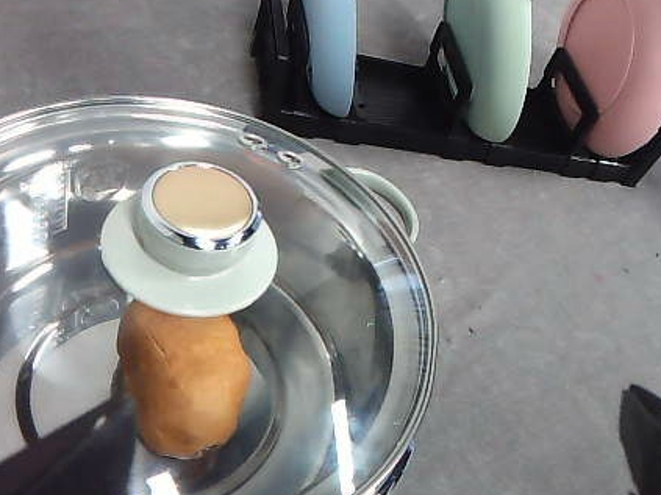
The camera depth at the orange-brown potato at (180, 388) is 340 millimeters.
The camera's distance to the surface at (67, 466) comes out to 103 millimeters.
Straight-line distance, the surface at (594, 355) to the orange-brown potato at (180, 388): 363 millimeters.
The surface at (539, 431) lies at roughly 501 millimeters from the camera.
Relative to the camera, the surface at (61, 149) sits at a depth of 375 millimeters.
